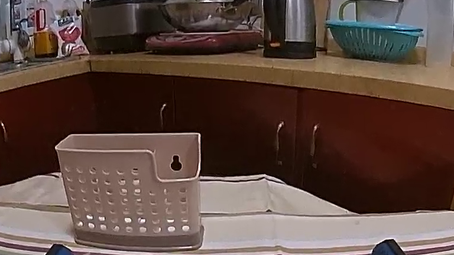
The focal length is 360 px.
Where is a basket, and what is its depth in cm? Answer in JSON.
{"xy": [130, 189], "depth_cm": 44.2}
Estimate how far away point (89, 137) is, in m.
0.486
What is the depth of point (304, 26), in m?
0.908
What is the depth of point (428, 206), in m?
0.677
